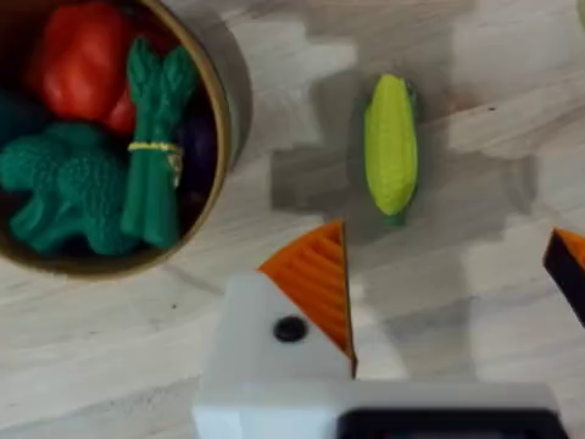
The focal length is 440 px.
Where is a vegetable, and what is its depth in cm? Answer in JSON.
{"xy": [390, 144], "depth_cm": 27.1}
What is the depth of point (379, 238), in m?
0.32
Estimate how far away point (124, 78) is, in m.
0.22
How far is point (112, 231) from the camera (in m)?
0.22
